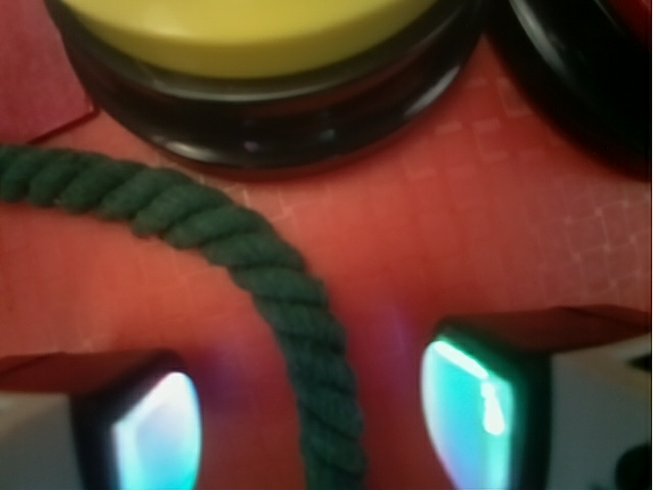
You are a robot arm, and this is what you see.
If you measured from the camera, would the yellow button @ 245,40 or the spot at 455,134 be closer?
yellow button @ 245,40
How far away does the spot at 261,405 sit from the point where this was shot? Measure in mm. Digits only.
67
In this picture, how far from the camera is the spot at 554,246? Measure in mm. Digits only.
67
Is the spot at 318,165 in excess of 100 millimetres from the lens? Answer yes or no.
No.
